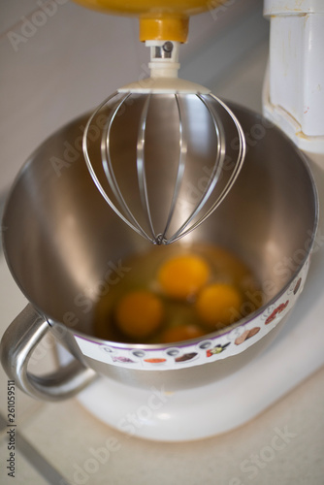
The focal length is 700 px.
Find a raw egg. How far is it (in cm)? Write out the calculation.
Position in the image: (183, 275)
Edge pixels: (160, 285), (208, 265)
Apparent span = √((208 − 160)² + (285 − 265)²) = 52 px
Actual span ≈ 3.9 cm
Distance from the camera = focal length × actual span / apparent span = 700 × 3.9 / 52 = 52.5 cm
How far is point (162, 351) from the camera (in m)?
0.370
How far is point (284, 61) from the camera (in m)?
0.433
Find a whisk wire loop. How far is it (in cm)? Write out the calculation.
Position in the image: (179, 169)
Edge pixels: (92, 177), (243, 157)
Apparent span = √((243 − 92)² + (177 − 157)²) = 152 px
Actual span ≈ 10.8 cm
Distance from the camera = focal length × actual span / apparent span = 700 × 10.8 / 152 = 49.7 cm
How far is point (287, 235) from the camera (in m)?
0.480
